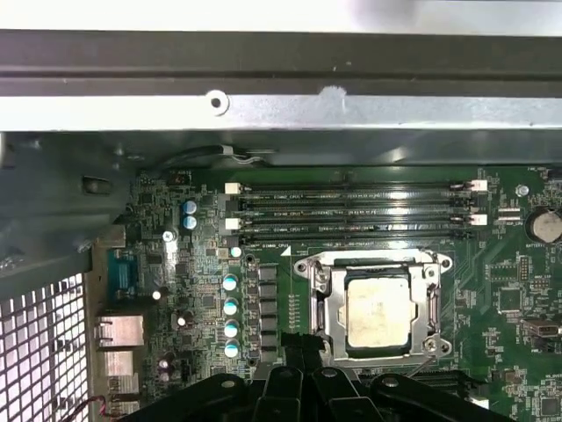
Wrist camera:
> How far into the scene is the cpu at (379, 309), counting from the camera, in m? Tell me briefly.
The depth of the cpu at (379, 309) is 0.219 m.
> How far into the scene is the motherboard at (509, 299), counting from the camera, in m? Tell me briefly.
The depth of the motherboard at (509, 299) is 0.232 m.
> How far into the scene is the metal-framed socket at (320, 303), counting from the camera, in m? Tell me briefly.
The depth of the metal-framed socket at (320, 303) is 0.221 m.
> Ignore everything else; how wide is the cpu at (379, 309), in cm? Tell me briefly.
The true width of the cpu at (379, 309) is 4.5 cm.
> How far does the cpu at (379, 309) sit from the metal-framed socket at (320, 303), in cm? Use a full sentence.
The segment joining the metal-framed socket at (320, 303) and the cpu at (379, 309) has a length of 3.8 cm.
